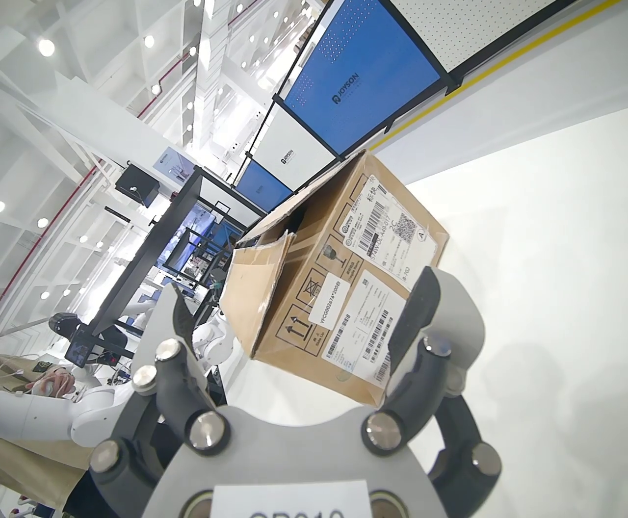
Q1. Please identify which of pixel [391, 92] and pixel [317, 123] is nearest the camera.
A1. pixel [391, 92]

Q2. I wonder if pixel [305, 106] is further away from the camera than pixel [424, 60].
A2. yes

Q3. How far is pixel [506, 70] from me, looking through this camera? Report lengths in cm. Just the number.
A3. 139

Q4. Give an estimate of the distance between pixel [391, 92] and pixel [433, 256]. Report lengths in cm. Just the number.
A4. 254

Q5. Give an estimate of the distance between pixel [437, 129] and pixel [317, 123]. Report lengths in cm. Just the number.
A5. 153

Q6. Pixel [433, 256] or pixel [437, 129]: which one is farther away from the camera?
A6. pixel [437, 129]

